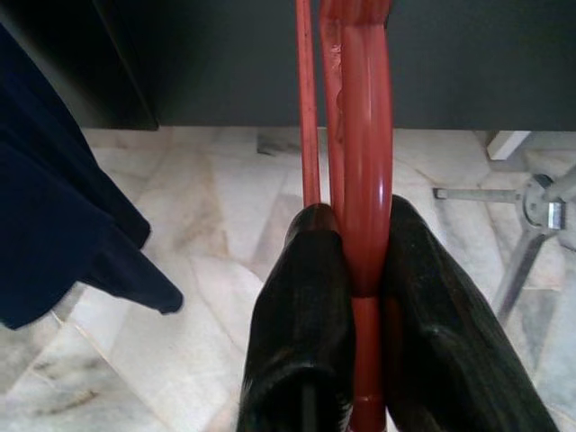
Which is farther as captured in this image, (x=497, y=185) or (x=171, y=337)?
(x=497, y=185)

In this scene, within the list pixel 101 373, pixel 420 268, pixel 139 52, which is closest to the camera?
pixel 420 268

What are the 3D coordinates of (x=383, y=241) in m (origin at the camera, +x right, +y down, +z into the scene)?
(0.017, 0.005, 0.067)

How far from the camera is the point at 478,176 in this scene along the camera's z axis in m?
0.890

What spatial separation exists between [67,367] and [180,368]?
0.731 feet

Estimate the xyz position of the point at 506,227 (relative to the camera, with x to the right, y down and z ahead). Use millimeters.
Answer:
(494, 36, 835)

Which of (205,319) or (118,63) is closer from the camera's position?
(118,63)

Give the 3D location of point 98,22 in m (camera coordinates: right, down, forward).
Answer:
(-0.255, -0.253, 0.488)

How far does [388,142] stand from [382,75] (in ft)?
0.039

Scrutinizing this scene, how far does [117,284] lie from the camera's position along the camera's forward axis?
403 millimetres

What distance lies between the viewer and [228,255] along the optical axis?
821 mm

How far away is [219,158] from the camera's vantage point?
3.047 feet

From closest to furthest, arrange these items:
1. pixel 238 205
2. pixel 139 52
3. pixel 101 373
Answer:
1. pixel 139 52
2. pixel 101 373
3. pixel 238 205

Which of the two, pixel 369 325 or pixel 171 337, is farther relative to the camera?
pixel 171 337

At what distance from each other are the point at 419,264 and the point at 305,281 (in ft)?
0.064

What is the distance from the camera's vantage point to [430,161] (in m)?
0.912

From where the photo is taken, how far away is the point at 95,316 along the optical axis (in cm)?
75.7

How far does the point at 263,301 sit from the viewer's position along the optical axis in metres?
0.062

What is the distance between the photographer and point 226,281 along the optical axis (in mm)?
794

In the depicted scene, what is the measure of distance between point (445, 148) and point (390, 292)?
95.8 centimetres

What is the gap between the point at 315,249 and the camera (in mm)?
66

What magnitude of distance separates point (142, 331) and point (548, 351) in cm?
81.0

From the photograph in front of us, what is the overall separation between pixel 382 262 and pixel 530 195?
20.62 inches
